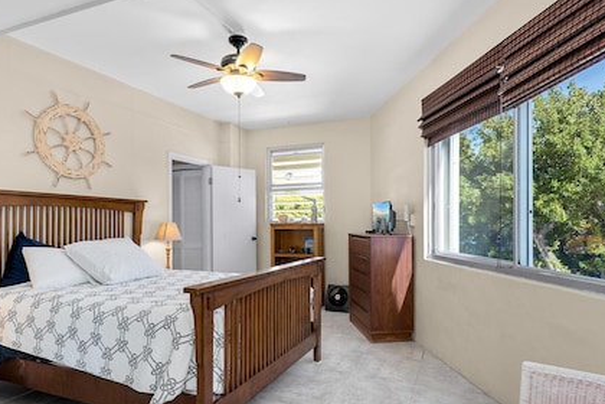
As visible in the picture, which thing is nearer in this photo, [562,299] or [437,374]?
[562,299]

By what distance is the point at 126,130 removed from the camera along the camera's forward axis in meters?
3.92

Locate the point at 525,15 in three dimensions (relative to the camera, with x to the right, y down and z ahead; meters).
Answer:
(1.27, -1.05, 2.27)

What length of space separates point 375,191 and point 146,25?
125 inches

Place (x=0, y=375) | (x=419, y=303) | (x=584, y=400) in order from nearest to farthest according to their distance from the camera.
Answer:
1. (x=584, y=400)
2. (x=0, y=375)
3. (x=419, y=303)

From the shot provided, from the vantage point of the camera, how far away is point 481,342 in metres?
2.55

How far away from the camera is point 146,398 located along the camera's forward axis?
1892mm

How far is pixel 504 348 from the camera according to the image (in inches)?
90.9

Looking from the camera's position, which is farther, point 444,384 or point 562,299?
point 444,384

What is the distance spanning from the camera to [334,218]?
208 inches

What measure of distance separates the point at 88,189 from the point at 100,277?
1112 millimetres

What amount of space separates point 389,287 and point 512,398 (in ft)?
5.04

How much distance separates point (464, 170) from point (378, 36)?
1244 millimetres

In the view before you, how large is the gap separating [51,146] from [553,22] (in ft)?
11.8

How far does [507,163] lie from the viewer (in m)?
2.48

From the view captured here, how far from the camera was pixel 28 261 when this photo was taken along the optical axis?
2652 millimetres

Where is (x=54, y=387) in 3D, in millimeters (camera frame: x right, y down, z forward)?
(-1465, 1096, 2166)

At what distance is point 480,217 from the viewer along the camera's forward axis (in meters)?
2.85

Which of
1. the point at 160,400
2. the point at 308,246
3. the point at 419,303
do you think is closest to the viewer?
the point at 160,400

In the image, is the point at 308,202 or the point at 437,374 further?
the point at 308,202

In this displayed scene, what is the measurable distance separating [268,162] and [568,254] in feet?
13.7

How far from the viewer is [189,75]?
12.3 feet

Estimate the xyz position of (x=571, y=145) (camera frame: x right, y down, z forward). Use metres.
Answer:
(1.41, -0.29, 2.04)
